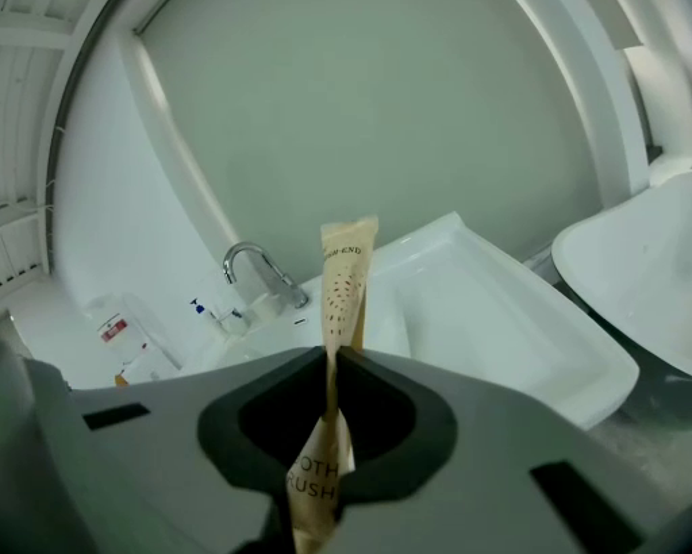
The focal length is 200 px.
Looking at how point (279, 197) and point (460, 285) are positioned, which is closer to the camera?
point (460, 285)

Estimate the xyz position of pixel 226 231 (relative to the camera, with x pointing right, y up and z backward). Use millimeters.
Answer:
(-515, 186, -778)

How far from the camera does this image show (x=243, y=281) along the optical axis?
78.5 cm

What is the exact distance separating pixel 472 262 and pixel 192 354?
1.438m

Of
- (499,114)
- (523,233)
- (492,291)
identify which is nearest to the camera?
(492,291)

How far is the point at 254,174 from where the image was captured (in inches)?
26.65

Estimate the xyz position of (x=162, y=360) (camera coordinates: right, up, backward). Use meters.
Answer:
(-1.212, -0.603, -1.052)

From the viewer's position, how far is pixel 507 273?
0.283m

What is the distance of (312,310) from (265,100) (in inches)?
29.82

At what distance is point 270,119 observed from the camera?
57.6cm

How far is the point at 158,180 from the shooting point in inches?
21.96

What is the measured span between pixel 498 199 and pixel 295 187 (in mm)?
753

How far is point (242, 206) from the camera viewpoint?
0.741 metres

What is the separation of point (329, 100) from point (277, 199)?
40.4 centimetres

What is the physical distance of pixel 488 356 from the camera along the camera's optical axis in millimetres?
214

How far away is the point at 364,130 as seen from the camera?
0.573m

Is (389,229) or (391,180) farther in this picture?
(389,229)
